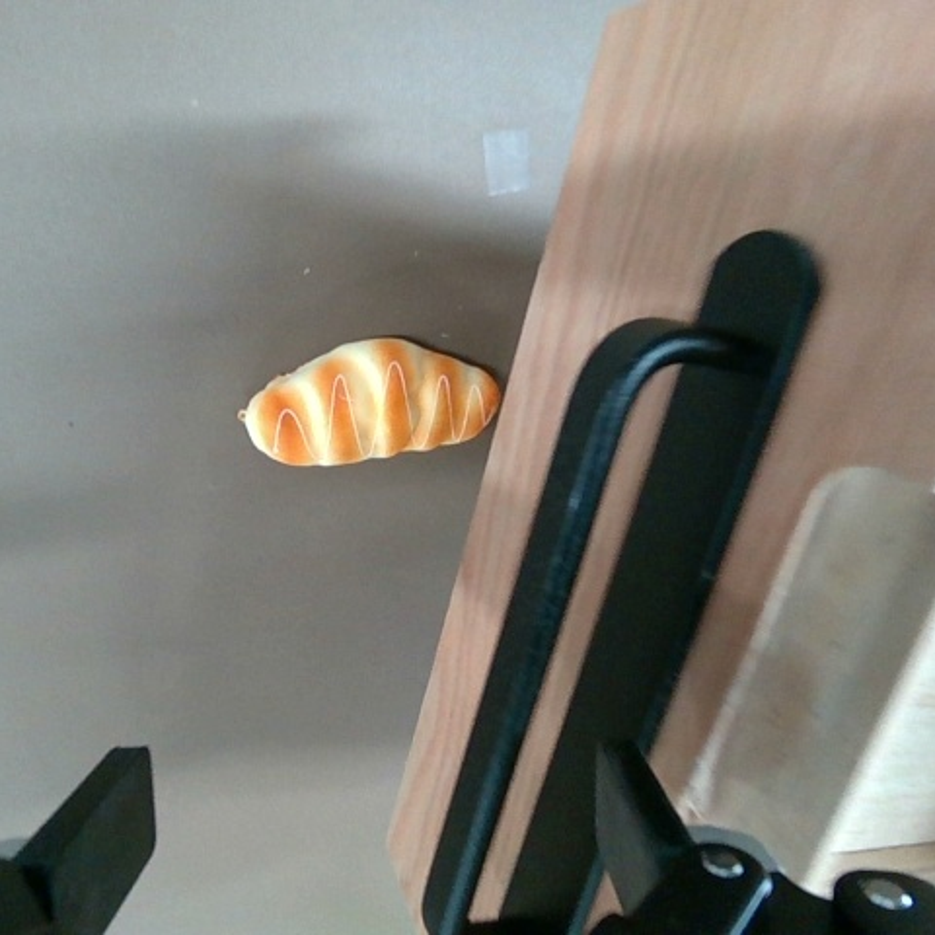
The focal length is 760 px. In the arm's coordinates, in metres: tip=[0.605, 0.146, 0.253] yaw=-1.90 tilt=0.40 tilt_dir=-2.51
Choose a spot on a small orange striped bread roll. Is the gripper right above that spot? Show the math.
Small orange striped bread roll: at (378, 398)
Where the gripper would land: (237, 403)
Offset right in the picture ~ 0.066 m
Offset up in the picture ~ 0.006 m
Picture right, in the arm's axes = (cos(yaw), sin(yaw)) = (cos(-1.90), sin(-1.90)) = (-0.323, -0.946)
Picture up, in the arm's axes = (-sin(yaw), cos(yaw)) = (0.946, -0.323)
Move = offset right * picture right + offset up * picture up = 0.066 * (-0.323, -0.946) + 0.006 * (0.946, -0.323) = (-0.016, -0.064) m
Goal = tip + move = (0.605, 0.146) + (-0.016, -0.064) = (0.589, 0.082) m
Distance to move = sqrt((-0.016)**2 + (-0.064)**2) = 0.066 m
Lined up (within 0.02 m)? 0.066 >= 0.02, so no
